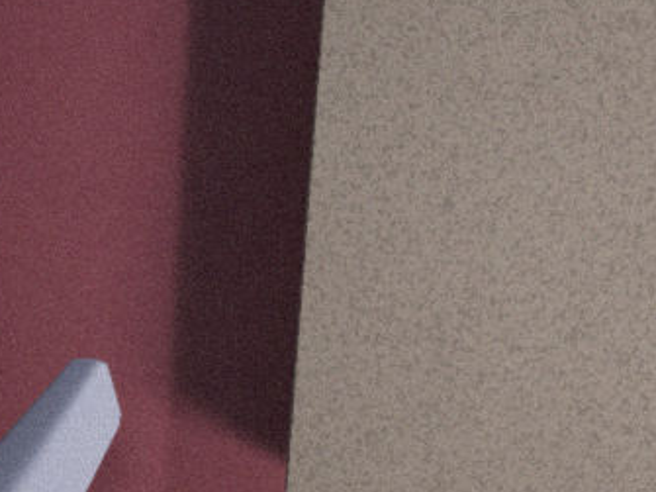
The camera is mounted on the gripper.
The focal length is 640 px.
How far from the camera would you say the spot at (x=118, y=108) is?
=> 8.5 in
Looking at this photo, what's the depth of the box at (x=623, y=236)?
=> 6.9 in
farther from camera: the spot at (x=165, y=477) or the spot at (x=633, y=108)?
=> the spot at (x=165, y=477)
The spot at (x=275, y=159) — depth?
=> 8.5 in
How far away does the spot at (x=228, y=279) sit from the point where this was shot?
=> 9.0 in
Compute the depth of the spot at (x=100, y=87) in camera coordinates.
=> 8.4 in
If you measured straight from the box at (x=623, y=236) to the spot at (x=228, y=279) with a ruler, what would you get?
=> 5.1 in
